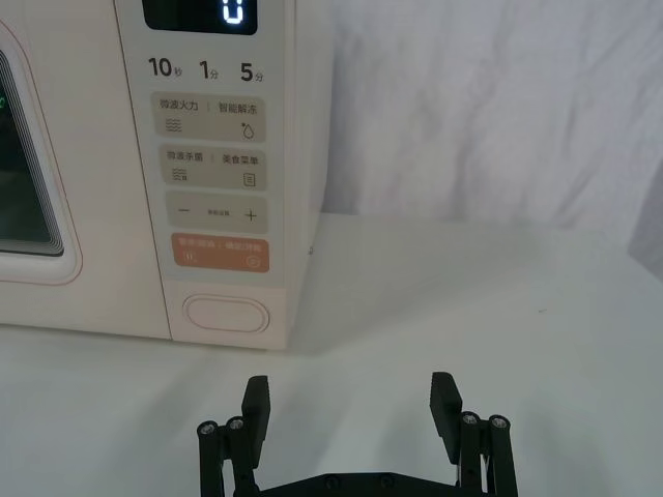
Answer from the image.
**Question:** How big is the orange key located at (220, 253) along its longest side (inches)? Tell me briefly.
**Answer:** The estimated length of the orange key located at (220, 253) is 2.2 in.

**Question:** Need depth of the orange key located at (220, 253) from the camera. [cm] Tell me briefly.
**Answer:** From the viewpoint of this photo, the orange key located at (220, 253) is 24.2 cm away.

